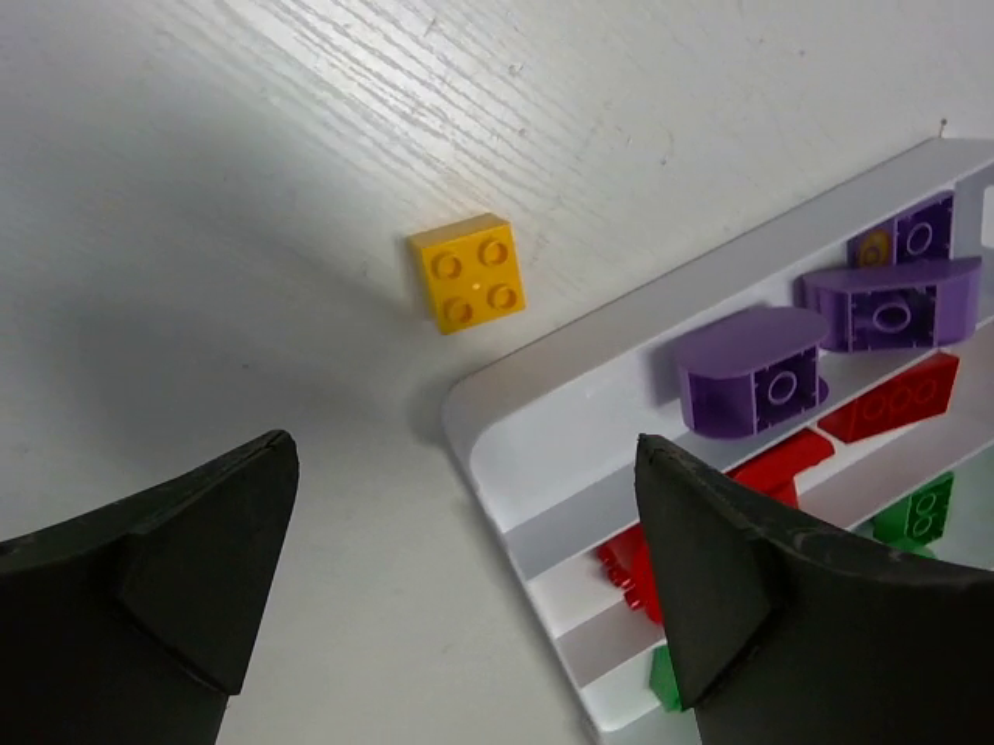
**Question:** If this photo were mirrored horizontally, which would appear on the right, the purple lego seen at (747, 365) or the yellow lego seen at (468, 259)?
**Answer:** the yellow lego

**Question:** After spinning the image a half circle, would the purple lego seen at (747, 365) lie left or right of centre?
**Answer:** left

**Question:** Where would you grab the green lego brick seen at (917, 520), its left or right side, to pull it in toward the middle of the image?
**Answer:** left

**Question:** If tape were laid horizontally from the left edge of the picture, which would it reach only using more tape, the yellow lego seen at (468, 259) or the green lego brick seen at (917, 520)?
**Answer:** the green lego brick

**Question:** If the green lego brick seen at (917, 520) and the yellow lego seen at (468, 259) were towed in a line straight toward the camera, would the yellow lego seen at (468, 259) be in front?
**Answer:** yes

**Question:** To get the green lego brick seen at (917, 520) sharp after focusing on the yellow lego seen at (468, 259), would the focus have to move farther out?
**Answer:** yes

